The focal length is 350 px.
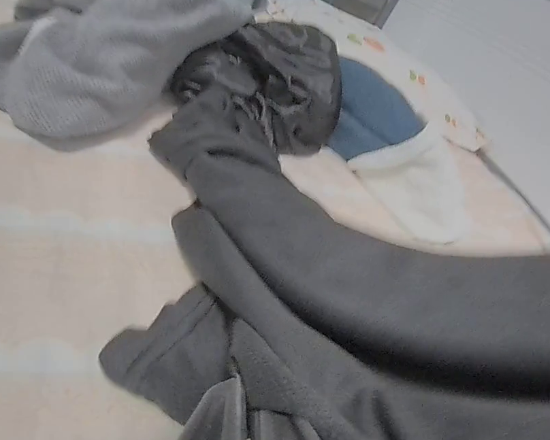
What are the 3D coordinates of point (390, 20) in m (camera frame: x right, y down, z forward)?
(0.407, -0.681, 1.084)

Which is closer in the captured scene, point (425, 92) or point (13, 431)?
point (13, 431)

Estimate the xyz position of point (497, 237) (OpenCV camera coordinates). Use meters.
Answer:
(0.326, 0.027, 0.472)

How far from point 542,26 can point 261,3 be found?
0.69m

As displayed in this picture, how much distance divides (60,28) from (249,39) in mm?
171

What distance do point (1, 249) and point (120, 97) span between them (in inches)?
4.89

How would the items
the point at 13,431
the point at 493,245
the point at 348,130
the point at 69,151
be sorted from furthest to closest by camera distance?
the point at 493,245 → the point at 348,130 → the point at 69,151 → the point at 13,431

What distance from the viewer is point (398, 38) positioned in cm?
104.5

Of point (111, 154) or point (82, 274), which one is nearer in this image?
point (82, 274)

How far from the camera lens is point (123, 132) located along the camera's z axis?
0.803ft

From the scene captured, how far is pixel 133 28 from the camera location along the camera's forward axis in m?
0.21

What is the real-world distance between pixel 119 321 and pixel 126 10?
8.16 inches

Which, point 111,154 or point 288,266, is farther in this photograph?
point 111,154

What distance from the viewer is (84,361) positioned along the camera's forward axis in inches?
5.10

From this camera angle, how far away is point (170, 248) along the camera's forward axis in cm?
19.3

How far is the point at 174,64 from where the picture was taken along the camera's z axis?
273mm

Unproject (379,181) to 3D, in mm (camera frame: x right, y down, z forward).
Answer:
(108, -39, 357)

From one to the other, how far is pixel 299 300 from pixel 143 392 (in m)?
0.08

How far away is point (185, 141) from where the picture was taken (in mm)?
234

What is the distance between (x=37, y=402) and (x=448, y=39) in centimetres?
110.9

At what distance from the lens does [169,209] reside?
8.48 inches

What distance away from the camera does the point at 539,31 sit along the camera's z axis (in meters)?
0.63

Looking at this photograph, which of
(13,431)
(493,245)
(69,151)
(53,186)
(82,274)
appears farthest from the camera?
(493,245)
